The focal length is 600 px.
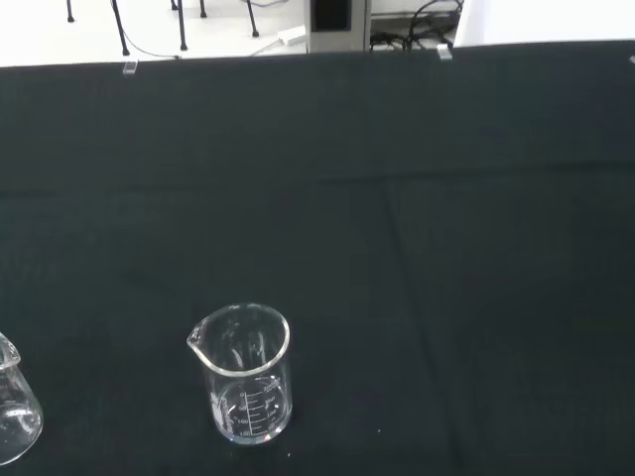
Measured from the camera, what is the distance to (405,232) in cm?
65.9

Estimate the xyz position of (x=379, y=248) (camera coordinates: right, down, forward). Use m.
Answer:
(0.063, 0.010, 0.640)

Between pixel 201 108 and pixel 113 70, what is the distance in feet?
0.600

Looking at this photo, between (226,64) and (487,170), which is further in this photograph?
(226,64)

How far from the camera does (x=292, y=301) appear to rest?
1.918ft

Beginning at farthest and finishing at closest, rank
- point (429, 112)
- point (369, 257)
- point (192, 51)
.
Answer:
point (192, 51)
point (429, 112)
point (369, 257)

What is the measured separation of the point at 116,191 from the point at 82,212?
0.047 meters

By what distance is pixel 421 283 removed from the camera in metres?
0.602

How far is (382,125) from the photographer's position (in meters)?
0.819

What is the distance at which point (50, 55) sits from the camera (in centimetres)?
264.8

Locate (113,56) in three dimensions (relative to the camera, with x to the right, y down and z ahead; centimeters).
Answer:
(-89.3, -79.3, 264.3)

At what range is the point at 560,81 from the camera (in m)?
0.909

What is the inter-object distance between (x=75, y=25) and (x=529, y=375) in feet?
9.577

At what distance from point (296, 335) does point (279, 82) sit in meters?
0.479

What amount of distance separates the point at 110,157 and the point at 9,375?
0.377 meters

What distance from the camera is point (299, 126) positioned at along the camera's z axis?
0.817 m

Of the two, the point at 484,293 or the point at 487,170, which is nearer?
the point at 484,293

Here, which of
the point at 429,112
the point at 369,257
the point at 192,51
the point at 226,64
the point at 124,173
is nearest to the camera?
the point at 369,257

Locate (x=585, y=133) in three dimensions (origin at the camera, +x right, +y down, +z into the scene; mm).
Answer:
(349, -139, 804)

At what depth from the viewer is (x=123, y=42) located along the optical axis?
8.898 feet

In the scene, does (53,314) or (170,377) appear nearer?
(170,377)

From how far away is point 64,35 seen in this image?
110.16 inches

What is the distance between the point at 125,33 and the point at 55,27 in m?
0.353
